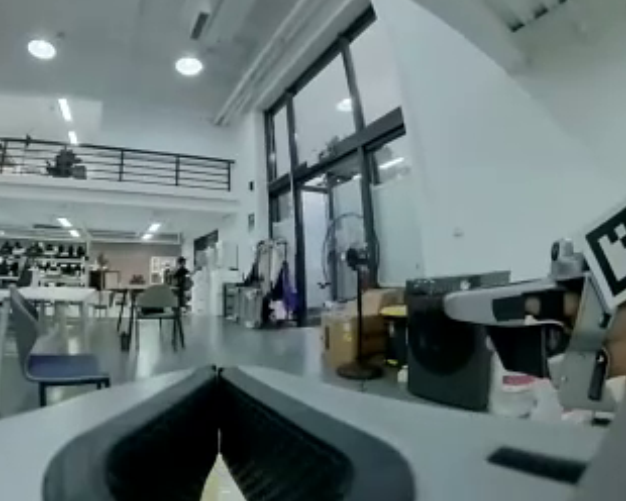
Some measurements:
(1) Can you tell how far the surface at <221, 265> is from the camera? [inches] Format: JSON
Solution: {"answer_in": 253.2}
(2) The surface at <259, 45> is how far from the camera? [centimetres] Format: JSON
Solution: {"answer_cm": 507.1}
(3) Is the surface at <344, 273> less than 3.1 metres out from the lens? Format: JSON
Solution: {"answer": false}
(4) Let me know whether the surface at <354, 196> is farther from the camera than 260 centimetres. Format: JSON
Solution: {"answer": true}
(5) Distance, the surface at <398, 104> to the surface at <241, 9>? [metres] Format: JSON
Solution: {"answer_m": 2.933}
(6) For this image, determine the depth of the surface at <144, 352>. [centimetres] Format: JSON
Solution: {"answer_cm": 287.9}
